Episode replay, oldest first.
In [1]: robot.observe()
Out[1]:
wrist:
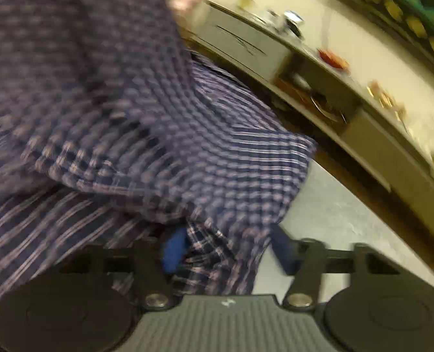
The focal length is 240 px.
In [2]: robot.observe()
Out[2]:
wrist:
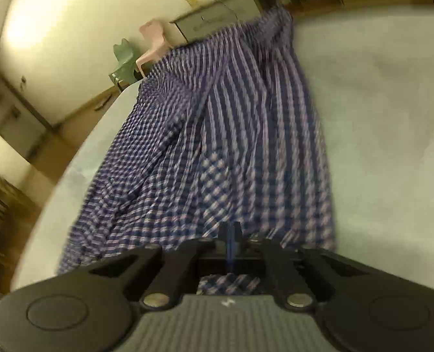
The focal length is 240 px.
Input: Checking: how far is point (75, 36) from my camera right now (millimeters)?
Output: Around 2072 mm
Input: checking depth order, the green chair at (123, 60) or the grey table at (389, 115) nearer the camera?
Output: The grey table
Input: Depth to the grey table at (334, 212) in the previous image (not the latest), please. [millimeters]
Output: Around 241 mm
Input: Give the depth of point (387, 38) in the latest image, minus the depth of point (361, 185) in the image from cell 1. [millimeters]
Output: -1090 mm
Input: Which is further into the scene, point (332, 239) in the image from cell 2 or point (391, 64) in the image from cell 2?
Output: Point (391, 64) in the image from cell 2
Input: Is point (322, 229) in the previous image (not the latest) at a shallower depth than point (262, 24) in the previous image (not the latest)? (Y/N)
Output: Y
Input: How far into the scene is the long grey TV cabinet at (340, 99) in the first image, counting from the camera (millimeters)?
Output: Around 1301 mm
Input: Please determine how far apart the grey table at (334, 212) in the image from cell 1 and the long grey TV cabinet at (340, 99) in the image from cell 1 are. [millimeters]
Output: Around 1339 mm
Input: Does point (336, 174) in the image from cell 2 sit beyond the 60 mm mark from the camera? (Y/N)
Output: Y
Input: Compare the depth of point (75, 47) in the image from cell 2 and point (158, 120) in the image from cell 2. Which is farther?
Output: Point (75, 47) in the image from cell 2
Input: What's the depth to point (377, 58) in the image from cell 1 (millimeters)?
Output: Around 1134 mm
